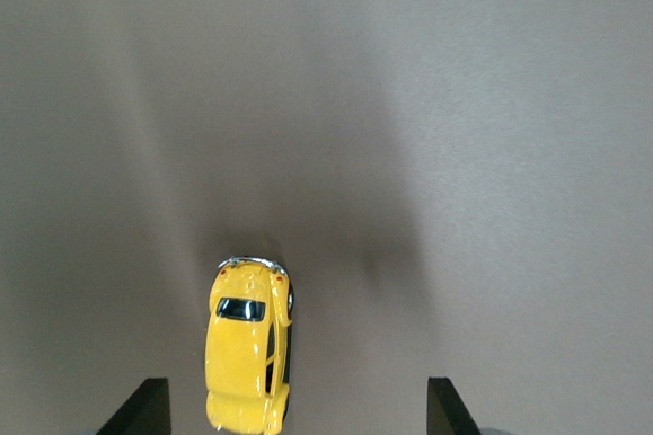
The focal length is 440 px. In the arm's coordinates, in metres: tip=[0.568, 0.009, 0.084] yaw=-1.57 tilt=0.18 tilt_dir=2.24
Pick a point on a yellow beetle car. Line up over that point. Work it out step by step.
Yellow beetle car: at (252, 292)
Where the gripper would land: (333, 294)
Gap right in the image ≈ -0.041 m
Gap up in the image ≈ 0.010 m
Image right, in the arm's axes = (cos(yaw), sin(yaw)) = (cos(-1.57), sin(-1.57)) = (0.001, -1.000)
Image up, in the arm's axes = (-sin(yaw), cos(yaw)) = (1.000, 0.001)
Move = gap right × image right + gap up × image up = -0.041 × (0.001, -1.000) + 0.010 × (1.000, 0.001) = (0.010, 0.041) m
Goal = tip + move = (0.568, 0.009) + (0.010, 0.041) = (0.578, 0.050) m
Distance to move = √(0.010² + 0.041²) = 0.042 m
Already lined up (within 0.02 m)? 0.042 ≥ 0.02, so no
